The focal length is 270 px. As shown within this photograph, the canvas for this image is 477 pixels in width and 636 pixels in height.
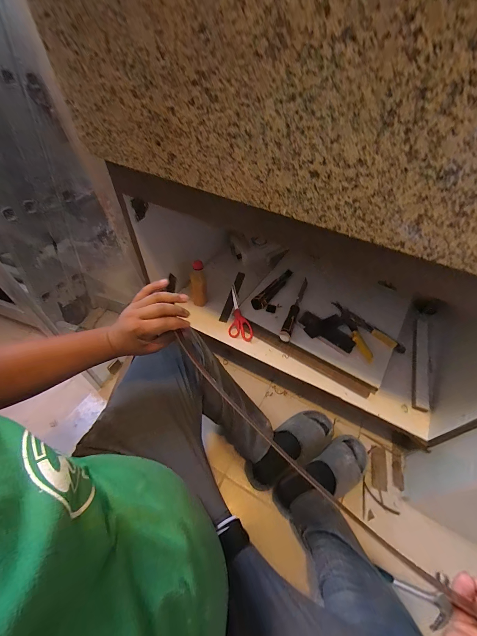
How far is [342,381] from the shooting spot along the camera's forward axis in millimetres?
777

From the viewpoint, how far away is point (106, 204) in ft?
2.255

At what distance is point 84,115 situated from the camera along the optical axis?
0.489 metres

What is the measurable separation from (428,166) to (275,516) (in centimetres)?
79.8

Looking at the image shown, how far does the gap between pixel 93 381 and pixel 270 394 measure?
0.591m

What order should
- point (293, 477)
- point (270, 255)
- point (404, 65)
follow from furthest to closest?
point (270, 255) > point (293, 477) > point (404, 65)

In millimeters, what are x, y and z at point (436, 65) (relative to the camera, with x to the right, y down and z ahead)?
(176, -223, 240)

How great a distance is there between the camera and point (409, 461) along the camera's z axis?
0.749 m

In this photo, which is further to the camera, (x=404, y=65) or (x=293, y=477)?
(x=293, y=477)

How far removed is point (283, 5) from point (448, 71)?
0.167m

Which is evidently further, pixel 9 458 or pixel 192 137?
pixel 192 137

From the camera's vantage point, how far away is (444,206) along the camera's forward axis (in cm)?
30.7

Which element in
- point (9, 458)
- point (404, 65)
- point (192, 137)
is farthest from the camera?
point (192, 137)

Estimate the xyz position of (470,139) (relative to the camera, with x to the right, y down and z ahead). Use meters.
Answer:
(0.222, -0.171, 0.259)

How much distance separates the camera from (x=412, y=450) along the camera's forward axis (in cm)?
77.8

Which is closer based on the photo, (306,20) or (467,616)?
(306,20)

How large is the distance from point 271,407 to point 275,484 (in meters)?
0.237

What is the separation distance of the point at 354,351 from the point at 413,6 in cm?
68.1

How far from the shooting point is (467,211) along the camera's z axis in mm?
301

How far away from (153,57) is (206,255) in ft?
2.381

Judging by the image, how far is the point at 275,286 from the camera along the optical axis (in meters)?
0.953

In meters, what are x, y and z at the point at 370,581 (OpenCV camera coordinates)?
(0.224, 0.445, 0.458)

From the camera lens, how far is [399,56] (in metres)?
0.247
